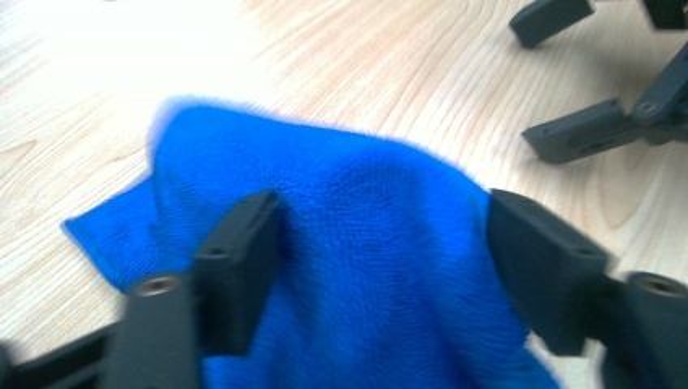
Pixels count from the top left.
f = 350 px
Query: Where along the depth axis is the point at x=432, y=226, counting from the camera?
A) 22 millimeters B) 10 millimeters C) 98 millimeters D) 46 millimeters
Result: C) 98 millimeters
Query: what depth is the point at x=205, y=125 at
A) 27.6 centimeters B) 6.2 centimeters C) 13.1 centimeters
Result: C) 13.1 centimeters
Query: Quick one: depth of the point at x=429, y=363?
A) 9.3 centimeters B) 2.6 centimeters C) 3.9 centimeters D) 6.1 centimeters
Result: A) 9.3 centimeters
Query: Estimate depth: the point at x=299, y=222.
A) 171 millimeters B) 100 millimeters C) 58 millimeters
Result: B) 100 millimeters
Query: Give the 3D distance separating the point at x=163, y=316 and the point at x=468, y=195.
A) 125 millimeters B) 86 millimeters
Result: B) 86 millimeters
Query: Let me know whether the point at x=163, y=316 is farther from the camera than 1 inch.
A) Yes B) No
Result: A) Yes
